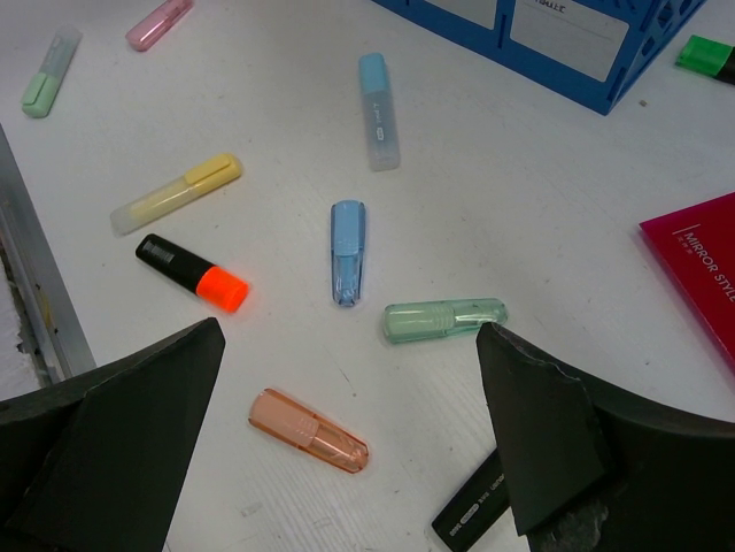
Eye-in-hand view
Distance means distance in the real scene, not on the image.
The estimated distance from the spot at pixel 549,20 to the spot at pixel 540,115 is 7.0 centimeters.
From the viewpoint of this photo, the spot at pixel 252,48 is 45.4 centimeters away.
Out of the spot at pixel 540,115 and the spot at pixel 578,292, closest to the camera is the spot at pixel 578,292.
